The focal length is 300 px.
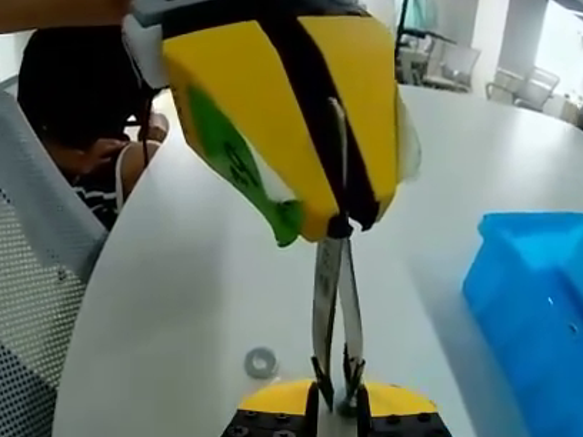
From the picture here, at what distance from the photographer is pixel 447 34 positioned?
2938 mm

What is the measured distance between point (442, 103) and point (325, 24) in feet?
1.98

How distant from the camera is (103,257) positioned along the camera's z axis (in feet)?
0.63

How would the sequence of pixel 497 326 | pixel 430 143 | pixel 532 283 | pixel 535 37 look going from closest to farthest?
pixel 532 283 < pixel 497 326 < pixel 430 143 < pixel 535 37

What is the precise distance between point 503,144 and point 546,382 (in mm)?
417

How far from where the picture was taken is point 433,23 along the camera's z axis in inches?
54.43

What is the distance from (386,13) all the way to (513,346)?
3687 mm

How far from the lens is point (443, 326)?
14.2cm

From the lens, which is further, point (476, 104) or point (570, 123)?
point (570, 123)

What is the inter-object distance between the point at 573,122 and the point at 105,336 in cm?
321.8

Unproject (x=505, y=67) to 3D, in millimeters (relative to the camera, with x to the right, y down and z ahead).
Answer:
(2521, -1983, 2716)

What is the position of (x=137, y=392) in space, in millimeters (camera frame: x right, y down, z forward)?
(-80, 81, 117)

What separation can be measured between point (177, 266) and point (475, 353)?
0.607 feet

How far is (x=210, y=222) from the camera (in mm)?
222

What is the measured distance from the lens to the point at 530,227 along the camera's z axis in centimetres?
14.0

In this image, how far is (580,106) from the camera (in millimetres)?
1646

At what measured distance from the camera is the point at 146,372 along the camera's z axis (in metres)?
0.13

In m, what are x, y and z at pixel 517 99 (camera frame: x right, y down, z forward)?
(1.801, -1.058, 1.838)

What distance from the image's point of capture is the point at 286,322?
0.15 m

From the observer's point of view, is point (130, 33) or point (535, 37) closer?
point (130, 33)

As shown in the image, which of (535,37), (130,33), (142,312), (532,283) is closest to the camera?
(130,33)

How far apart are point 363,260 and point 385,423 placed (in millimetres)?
122

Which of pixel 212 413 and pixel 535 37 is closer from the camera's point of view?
pixel 212 413
